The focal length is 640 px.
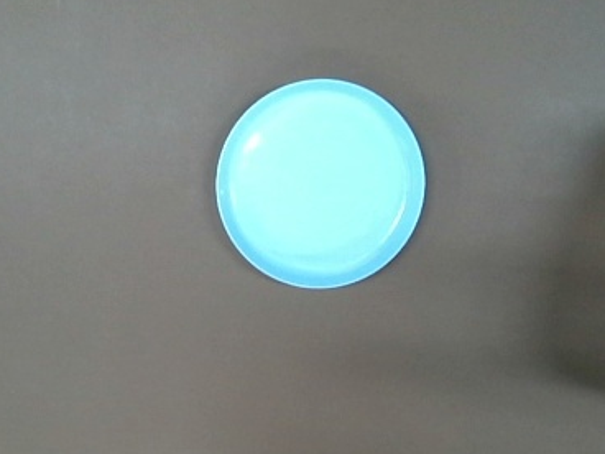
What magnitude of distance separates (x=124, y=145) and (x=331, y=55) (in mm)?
206

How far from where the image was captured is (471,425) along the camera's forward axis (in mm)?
618

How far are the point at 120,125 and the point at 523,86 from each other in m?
0.364

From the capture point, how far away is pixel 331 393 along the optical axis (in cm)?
61.4

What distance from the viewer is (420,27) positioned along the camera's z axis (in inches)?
23.07

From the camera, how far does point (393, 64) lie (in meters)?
0.588

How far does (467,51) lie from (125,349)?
1.377 ft

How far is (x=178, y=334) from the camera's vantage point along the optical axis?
60.8 cm

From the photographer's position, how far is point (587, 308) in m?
0.609

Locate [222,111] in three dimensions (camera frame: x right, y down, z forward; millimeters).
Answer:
(-74, -105, 590)

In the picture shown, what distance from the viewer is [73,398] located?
0.612 metres

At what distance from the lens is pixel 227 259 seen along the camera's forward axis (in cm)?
60.2

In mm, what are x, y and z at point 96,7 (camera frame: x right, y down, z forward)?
(-188, -199, 581)

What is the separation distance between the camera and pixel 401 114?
0.592 metres

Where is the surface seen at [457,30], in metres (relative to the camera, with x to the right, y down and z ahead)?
(0.135, -0.171, 0.586)

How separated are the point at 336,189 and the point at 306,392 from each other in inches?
7.76

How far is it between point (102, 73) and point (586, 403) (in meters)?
0.551

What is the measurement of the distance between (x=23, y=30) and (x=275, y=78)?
9.31 inches
